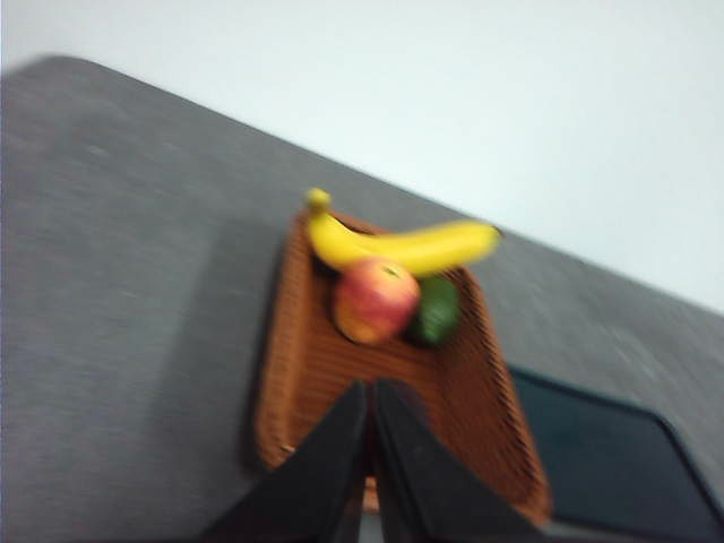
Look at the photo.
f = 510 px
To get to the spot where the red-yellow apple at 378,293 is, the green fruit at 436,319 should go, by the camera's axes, 2.0 in left, 1.0 in up and 1.5 in back.
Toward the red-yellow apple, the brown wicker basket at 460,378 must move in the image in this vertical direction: up.
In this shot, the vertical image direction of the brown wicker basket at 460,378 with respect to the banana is down.
